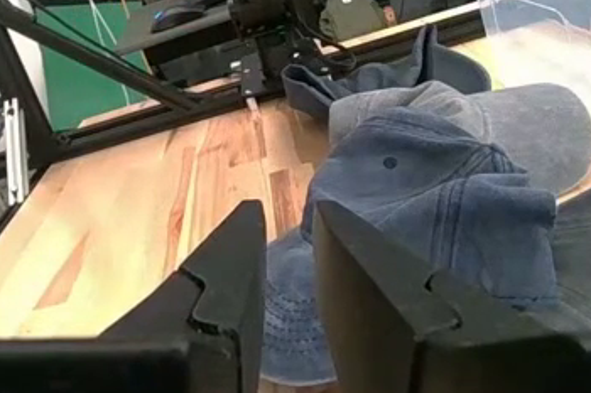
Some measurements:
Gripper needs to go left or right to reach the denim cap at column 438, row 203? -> right
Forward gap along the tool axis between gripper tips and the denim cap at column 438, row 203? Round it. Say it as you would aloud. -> sixteen centimetres
